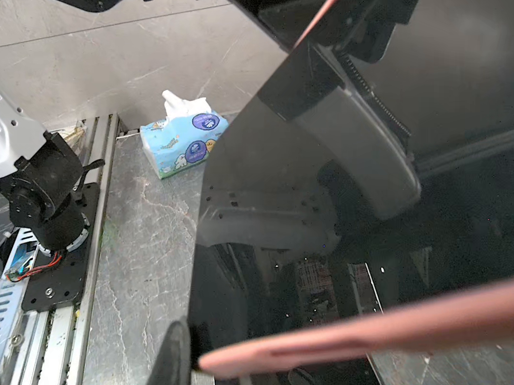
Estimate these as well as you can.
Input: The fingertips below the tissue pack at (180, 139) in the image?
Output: yes
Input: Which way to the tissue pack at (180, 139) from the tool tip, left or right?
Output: left
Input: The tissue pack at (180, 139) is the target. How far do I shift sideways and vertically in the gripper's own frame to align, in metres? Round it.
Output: 0.06 metres left and 0.12 metres down
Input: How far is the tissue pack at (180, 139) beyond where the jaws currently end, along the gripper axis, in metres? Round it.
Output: 0.41 metres
